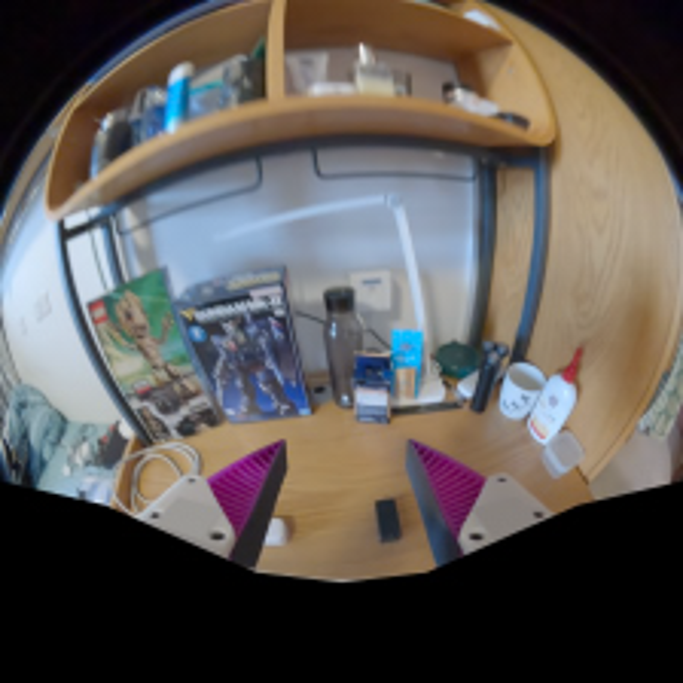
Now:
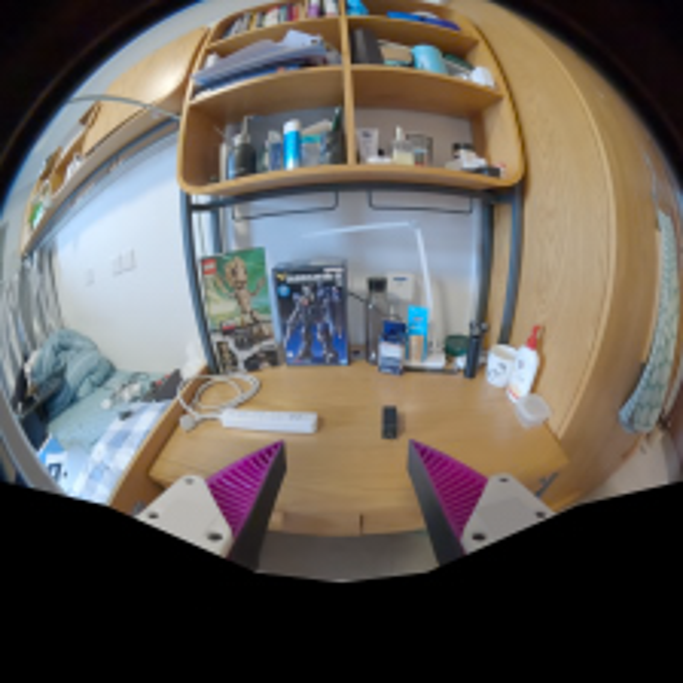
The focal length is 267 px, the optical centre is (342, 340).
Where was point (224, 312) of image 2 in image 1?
[131, 371]
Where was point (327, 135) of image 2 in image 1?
[236, 68]
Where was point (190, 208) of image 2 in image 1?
[64, 237]
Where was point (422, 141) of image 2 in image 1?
[396, 77]
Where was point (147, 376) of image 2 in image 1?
[94, 430]
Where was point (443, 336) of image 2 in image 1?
[433, 348]
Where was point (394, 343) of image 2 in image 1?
[376, 388]
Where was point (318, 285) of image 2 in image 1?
[247, 318]
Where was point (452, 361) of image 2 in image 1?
[453, 388]
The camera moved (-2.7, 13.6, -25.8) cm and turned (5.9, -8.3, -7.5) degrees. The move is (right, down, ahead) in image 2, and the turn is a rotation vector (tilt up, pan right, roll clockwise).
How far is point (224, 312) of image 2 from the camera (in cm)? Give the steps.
Same point in image 1: (131, 371)
Lens distortion: too large to triangulate
Depth by eye ~ 71.5 cm
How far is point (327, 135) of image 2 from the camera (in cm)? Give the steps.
Same point in image 1: (236, 68)
Lens distortion: too large to triangulate
Depth by eye ~ 46.2 cm
